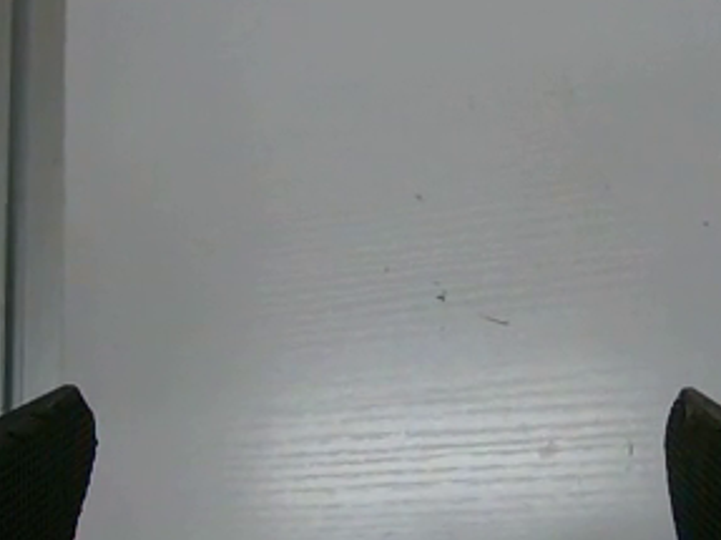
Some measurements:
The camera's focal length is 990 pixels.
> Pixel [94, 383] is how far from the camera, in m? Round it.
0.40 m
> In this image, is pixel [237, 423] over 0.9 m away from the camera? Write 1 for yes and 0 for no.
0
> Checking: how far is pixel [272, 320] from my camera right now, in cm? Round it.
39 cm
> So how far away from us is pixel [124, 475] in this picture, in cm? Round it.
39 cm
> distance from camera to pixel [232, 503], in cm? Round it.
38 cm
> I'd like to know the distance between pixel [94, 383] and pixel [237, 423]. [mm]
62 mm
